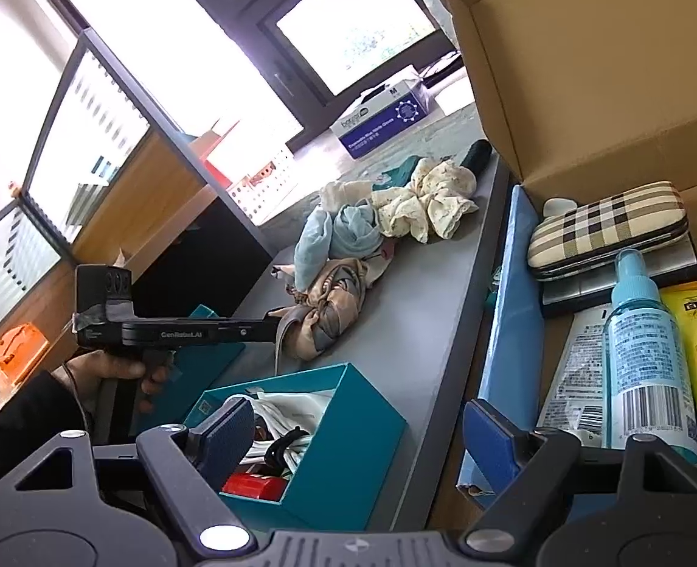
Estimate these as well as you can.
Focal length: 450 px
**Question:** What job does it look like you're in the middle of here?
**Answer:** Sorting and tidying items on a desk.

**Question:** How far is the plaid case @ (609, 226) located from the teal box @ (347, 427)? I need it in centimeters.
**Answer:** ~18.5cm

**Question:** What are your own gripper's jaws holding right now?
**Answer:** My gripper's jaws are open and not holding anything.

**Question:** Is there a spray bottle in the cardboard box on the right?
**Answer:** Yes, a light-blue spray bottle is standing in the box.

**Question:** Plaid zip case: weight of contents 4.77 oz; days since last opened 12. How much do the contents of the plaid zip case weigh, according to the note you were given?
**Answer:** 4.77 oz

